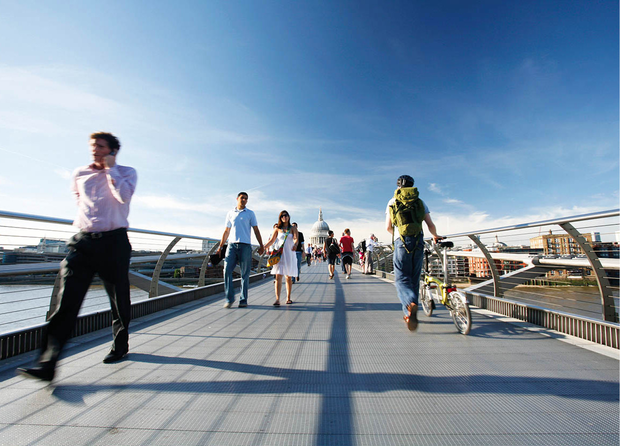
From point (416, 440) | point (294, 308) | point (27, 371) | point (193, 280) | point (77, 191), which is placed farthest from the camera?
point (193, 280)

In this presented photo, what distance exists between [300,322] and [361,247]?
916 centimetres

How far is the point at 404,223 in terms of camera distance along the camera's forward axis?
331cm

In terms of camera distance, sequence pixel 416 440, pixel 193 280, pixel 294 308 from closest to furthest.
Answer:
pixel 416 440, pixel 294 308, pixel 193 280

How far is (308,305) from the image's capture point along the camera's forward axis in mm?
4773

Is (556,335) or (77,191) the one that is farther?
(556,335)

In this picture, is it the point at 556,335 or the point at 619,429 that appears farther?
the point at 556,335

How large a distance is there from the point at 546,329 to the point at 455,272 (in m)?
1.65

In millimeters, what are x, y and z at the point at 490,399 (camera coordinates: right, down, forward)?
(969, 944, 1693)

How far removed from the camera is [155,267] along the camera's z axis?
452 cm

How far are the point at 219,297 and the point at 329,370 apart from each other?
3.97 metres

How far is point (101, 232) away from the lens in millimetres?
2119

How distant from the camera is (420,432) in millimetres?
1391

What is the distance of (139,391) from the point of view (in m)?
1.78

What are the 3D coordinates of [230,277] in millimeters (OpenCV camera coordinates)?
(-1153, 787, 4602)

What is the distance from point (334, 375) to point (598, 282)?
2.58 meters

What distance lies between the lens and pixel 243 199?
473 cm

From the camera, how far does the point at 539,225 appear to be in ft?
10.1

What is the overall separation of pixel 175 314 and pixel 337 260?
2852cm

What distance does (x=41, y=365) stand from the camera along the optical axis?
5.98 feet

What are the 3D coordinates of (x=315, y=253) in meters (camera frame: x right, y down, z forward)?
(0.90, 4.65, 48.22)

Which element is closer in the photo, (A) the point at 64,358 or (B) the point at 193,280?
(A) the point at 64,358

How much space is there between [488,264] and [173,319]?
4.13 metres
